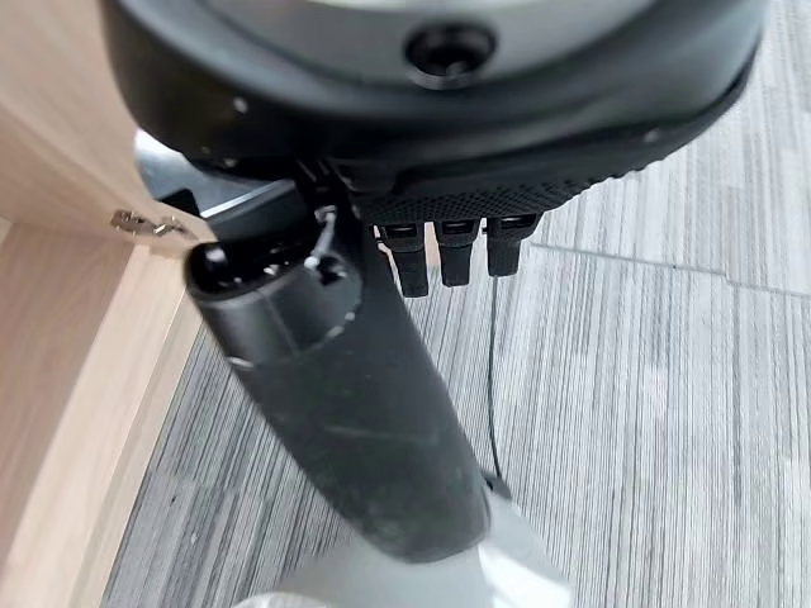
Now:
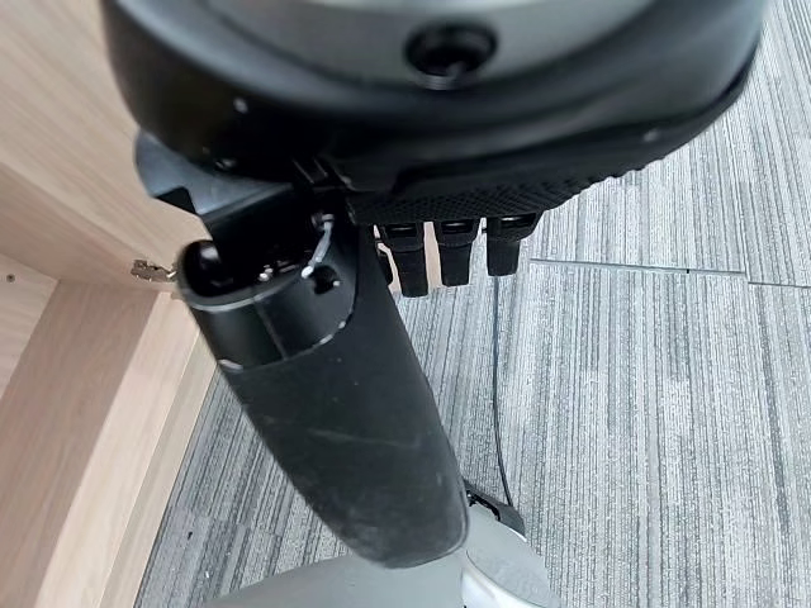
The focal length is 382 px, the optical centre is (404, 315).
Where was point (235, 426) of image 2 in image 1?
[221, 392]
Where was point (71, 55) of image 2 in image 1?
out of view
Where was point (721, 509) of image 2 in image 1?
[685, 484]
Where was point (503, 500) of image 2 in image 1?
[493, 471]
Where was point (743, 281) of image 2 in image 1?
[722, 280]
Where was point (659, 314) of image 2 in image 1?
[646, 306]
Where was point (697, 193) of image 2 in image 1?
[690, 192]
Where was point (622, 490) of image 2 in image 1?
[601, 465]
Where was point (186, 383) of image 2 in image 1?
[171, 344]
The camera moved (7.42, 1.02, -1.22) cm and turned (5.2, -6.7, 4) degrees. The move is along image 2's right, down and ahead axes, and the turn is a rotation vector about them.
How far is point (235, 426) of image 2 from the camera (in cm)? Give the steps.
Match in image 1: (221, 392)
Lens distortion: small
Without the rotation = (221, 392) rotated by (-5.2, 6.7, -4) degrees = (276, 435)
Shift in x = 276 - 235 = 41 px
Pixels from centre = 276 - 404 = -128 px
Depth = (focal length * move right - pixels from centre * move ahead) / shift = (382 * 7.42 - (-128) * (-1.22)) / 41 = (2834.44 - 156.16) / 41 = 2678.28 / 41 = 65.3 cm
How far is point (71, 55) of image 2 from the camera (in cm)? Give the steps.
Match in image 1: out of view, so can't triangulate
Depth ≈ 23.7 cm
